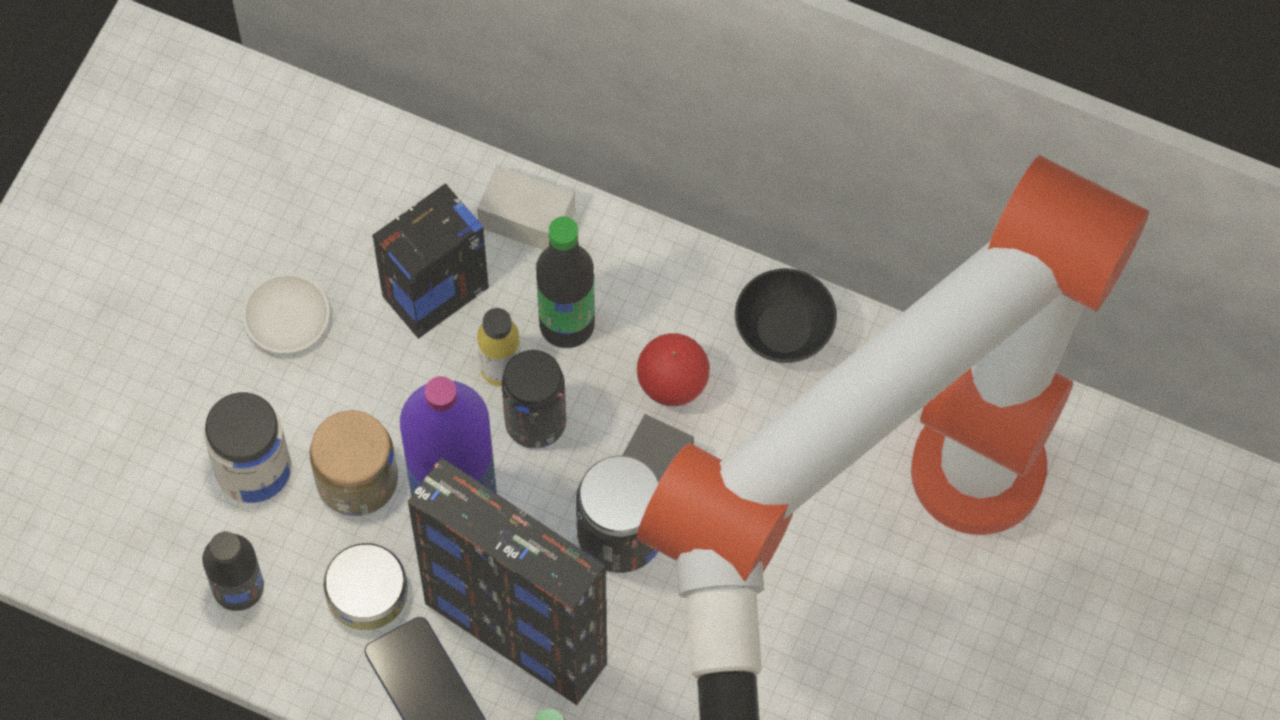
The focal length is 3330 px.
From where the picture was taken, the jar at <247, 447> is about 11.0 feet away.
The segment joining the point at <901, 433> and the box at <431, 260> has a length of 1.7 feet.
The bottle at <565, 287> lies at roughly 11.1 feet from the camera.
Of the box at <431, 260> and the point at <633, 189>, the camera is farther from the point at <633, 189>.
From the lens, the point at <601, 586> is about 10.3 feet away.
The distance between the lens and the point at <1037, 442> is 10.6 feet.
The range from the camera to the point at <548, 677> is 11.0 feet.
